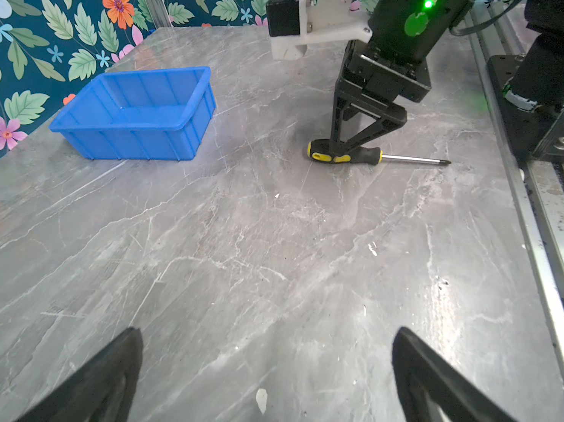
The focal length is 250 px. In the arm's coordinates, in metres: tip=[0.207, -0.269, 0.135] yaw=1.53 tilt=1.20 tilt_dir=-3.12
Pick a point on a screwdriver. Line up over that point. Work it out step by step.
Screwdriver: at (360, 155)
Going straight down, the gripper lands at: (297, 388)
Gap right in the image ≈ 0.091 m
Gap up in the image ≈ 0.204 m
Image right, in the arm's axes = (cos(yaw), sin(yaw)) = (cos(1.53), sin(1.53)) = (0.041, 0.999)
Image up, in the arm's axes = (-sin(yaw), cos(yaw)) = (-0.999, 0.041)
Move = gap right · image right + gap up · image up = 0.091 · (0.041, 0.999) + 0.204 · (-0.999, 0.041) = (-0.200, 0.099) m
Target = tip + move = (0.207, -0.269) + (-0.200, 0.099) = (0.007, -0.170) m
Length of the move = √((-0.200)² + 0.099²) = 0.223 m
Lined up before moving (within 0.02 m)? 0.223 ≥ 0.02, so no
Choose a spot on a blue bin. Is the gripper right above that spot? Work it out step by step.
Blue bin: at (137, 114)
Going straight down, the gripper lands at: (297, 388)
Gap right in the image ≈ -0.244 m
Gap up in the image ≈ 0.365 m
Image right, in the arm's axes = (cos(yaw), sin(yaw)) = (cos(1.53), sin(1.53)) = (0.041, 0.999)
Image up, in the arm's axes = (-sin(yaw), cos(yaw)) = (-0.999, 0.041)
Move = gap right · image right + gap up · image up = -0.244 · (0.041, 0.999) + 0.365 · (-0.999, 0.041) = (-0.375, -0.229) m
Target = tip + move = (0.207, -0.269) + (-0.375, -0.229) = (-0.168, -0.498) m
Length of the move = √((-0.375)² + (-0.229)²) = 0.439 m
Lined up (within 0.02 m)? 0.439 ≥ 0.02, so no
